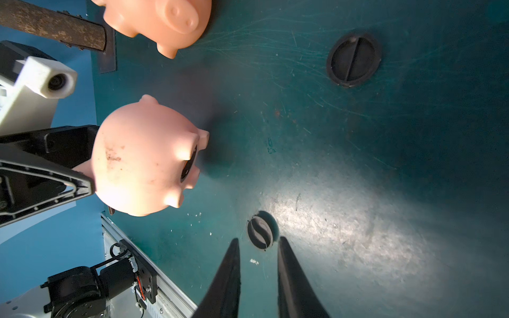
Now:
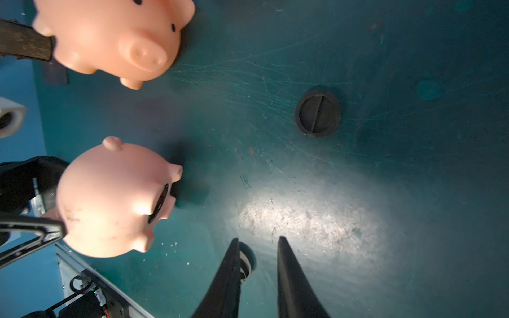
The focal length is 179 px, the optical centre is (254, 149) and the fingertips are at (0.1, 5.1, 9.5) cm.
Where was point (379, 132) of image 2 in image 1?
[430, 73]
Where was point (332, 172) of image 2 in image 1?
[369, 127]
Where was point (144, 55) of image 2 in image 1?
[178, 14]
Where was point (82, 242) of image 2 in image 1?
[119, 184]
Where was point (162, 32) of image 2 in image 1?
out of view
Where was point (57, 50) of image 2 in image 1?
[106, 13]
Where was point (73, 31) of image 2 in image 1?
out of view
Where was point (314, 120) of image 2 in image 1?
[348, 68]
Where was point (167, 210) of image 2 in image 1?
[192, 179]
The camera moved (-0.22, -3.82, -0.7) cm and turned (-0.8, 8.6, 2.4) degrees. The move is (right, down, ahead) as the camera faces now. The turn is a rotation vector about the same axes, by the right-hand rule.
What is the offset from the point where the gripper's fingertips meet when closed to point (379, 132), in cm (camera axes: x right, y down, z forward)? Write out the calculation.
In image 1: (430, 73)
Lens distortion: small
Without the rotation = (430, 73) rotated by (0.8, -8.6, -2.4) degrees = (382, 73)
Disparity in y = 73 - 132 = -59 px
Pixels from centre = 73 - 149 = -76 px
Depth = (focal length · move down - pixels from centre · move ahead) / disparity = (179 · (-3.82) - (-76) · (-0.7)) / (-59) = (-683.78 - 53.2) / (-59) = -736.98 / (-59) = 12.5 cm
Right of the camera ≈ 8.7 cm
Down from the camera ≈ -1.0 cm
Offset = (right, down, depth) - fingertips = (8.7, -1.0, 12.5) - (0.1, 5.1, 9.5) = (8.6, -6.1, 3.0) cm
Is that point where the fingertips would close? no
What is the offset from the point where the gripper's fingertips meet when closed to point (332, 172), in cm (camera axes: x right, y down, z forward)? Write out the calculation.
In image 1: (369, 127)
Lens distortion: small
Without the rotation = (369, 127) rotated by (0.8, -8.6, -2.4) degrees = (333, 122)
Disparity in y = 122 - 172 = -50 px
Pixels from centre = 122 - 149 = -27 px
Depth = (focal length · move down - pixels from centre · move ahead) / disparity = (179 · (-3.82) - (-27) · (-0.7)) / (-50) = (-683.78 - 18.9) / (-50) = -702.68 / (-50) = 14.1 cm
Right of the camera = (x - centre x) · depth / focal length = (332 - 254) · 14.1 / 179 = 6.1 cm
Down from the camera = (y - centre y) · depth / focal length = (172 - 149) · 14.1 / 179 = 1.8 cm
Offset = (right, down, depth) - fingertips = (6.1, 1.8, 14.1) - (0.1, 5.1, 9.5) = (6.0, -3.3, 4.6) cm
Is that point where the fingertips would close? no
